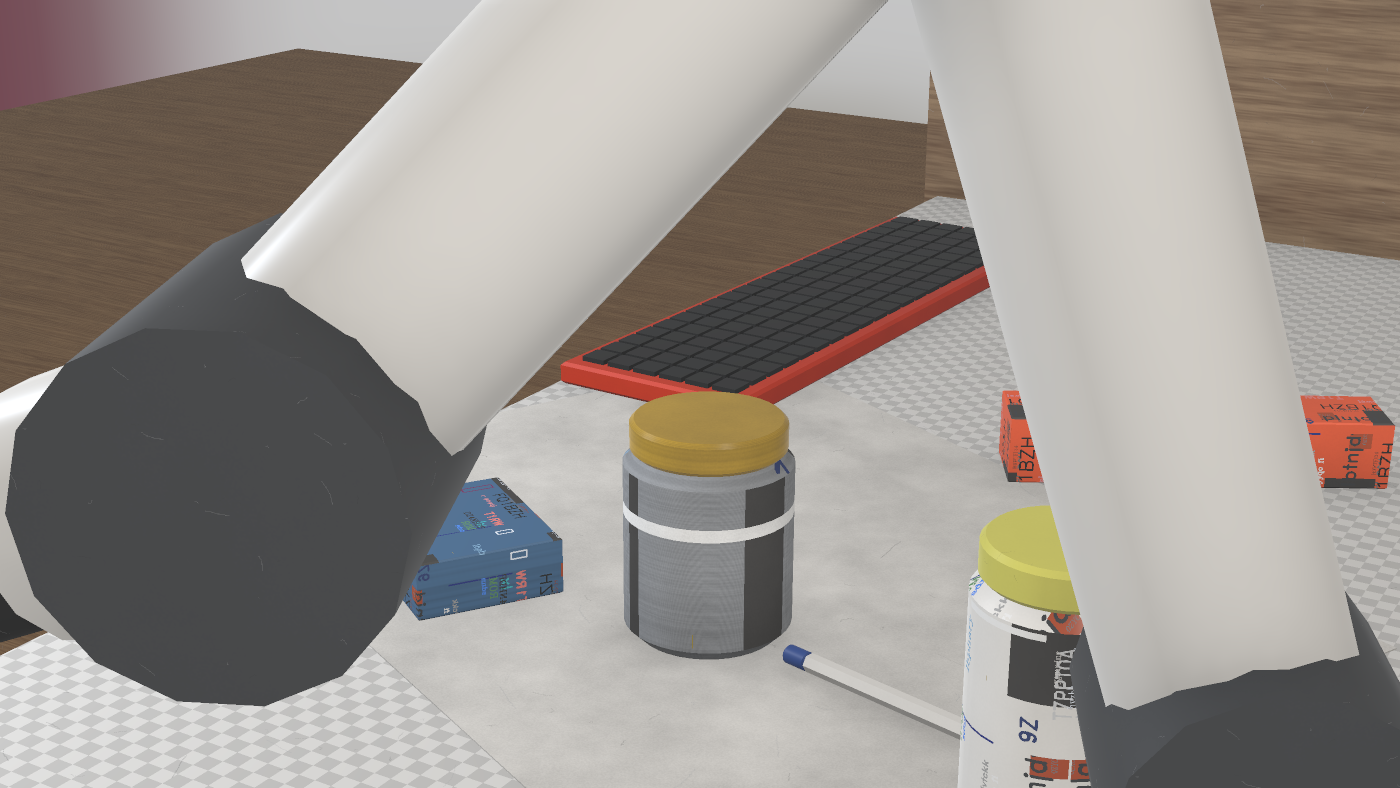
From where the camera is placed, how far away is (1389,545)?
0.97 meters

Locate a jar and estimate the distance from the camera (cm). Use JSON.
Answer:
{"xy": [708, 524], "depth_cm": 82.3}

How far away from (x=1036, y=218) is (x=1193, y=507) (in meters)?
0.09

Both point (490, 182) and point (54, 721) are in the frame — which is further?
point (54, 721)

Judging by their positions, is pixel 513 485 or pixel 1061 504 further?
pixel 513 485

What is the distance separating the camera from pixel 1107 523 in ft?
1.68

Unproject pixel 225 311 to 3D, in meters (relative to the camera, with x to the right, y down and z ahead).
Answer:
(-0.107, -0.019, 0.437)

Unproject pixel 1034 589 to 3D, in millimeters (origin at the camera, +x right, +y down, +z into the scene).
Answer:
(109, 64, 633)

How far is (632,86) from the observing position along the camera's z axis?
0.45 m

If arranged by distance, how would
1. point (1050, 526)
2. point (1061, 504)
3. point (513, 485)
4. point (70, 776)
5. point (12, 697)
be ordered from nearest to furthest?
point (1061, 504) < point (1050, 526) < point (70, 776) < point (12, 697) < point (513, 485)

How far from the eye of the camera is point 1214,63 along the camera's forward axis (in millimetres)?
481

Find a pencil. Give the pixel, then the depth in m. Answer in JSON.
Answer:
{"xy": [874, 690], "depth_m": 0.812}

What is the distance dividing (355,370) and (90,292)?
3.94 meters

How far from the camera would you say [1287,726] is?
50.1 cm

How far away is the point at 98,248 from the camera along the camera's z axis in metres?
4.51

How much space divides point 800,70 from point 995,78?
49mm

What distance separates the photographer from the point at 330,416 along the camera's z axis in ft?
1.40

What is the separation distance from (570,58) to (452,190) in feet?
0.13

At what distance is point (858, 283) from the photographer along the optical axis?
4.403 ft
